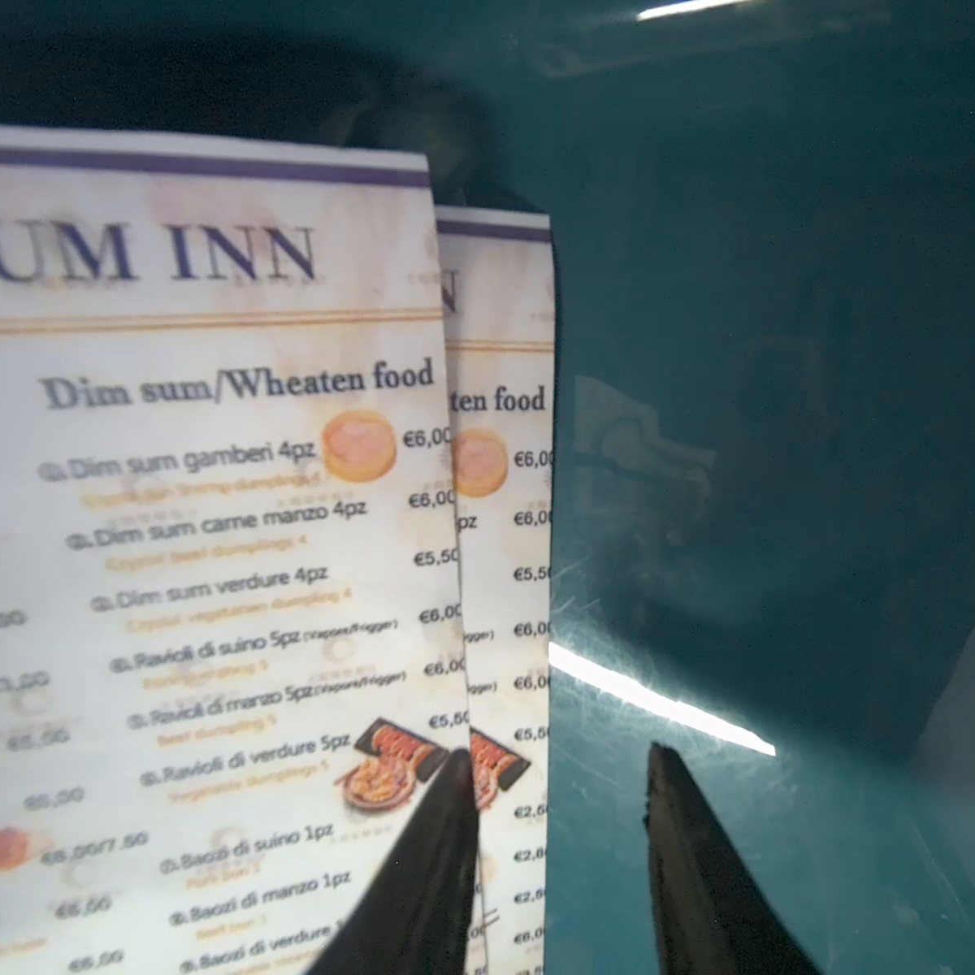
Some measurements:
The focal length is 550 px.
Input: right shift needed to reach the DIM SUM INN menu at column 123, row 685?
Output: no
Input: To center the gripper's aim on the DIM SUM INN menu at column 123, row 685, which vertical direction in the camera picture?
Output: up
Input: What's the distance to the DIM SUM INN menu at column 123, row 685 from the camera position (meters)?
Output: approximately 0.092 meters
